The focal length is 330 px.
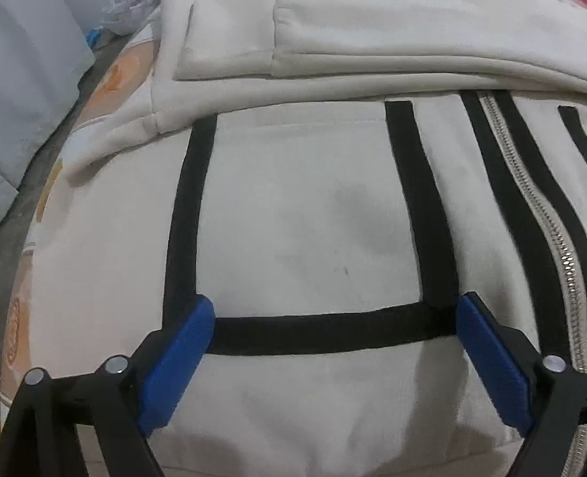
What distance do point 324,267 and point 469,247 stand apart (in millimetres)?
59

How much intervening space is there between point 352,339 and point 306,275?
30 millimetres

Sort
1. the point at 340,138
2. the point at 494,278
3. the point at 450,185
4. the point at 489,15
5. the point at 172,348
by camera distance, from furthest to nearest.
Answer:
the point at 489,15 → the point at 340,138 → the point at 450,185 → the point at 494,278 → the point at 172,348

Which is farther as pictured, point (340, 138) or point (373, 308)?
point (340, 138)

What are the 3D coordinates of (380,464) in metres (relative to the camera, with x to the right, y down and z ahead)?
(0.028, 0.083, 0.095)

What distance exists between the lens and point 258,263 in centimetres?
13.2

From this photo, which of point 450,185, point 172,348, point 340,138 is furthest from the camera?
point 340,138

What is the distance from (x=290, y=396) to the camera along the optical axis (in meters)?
0.11

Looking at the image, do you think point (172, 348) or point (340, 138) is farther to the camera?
point (340, 138)

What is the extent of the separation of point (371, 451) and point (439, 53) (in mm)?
209

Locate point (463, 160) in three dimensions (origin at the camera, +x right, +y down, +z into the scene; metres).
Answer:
(0.082, -0.038, 0.141)

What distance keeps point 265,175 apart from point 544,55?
21.5 cm

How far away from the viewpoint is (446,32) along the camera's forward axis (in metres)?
0.17

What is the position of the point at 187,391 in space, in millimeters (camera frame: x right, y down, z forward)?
(-41, 58, 111)

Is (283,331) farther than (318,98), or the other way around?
(318,98)

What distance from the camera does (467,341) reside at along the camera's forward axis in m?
0.10

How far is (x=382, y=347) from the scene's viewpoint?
111 mm

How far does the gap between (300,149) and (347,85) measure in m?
0.05

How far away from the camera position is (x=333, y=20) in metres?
0.18

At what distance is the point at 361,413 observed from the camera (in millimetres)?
102

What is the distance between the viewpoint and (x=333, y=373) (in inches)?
4.29

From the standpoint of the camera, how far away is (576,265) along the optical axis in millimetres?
101

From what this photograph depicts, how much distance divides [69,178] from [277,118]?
12.5 centimetres
